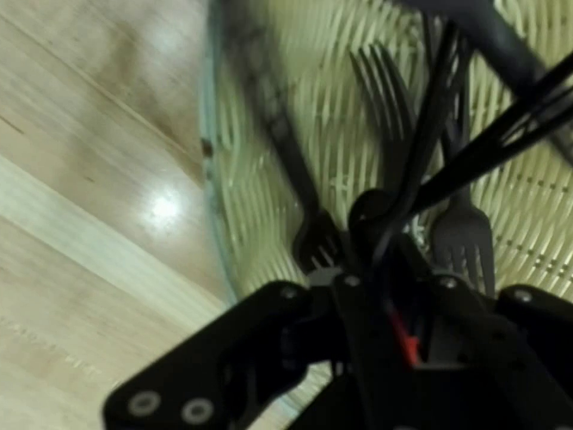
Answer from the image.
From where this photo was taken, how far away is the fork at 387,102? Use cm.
In this image, the depth of the fork at 387,102 is roughly 18.4 cm.
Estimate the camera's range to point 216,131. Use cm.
Point 216,131 has a depth from the camera of 18.8 cm.
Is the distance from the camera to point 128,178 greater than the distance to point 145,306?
no
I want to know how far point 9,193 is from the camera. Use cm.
The camera depth at point 9,193 is 20.2 cm.
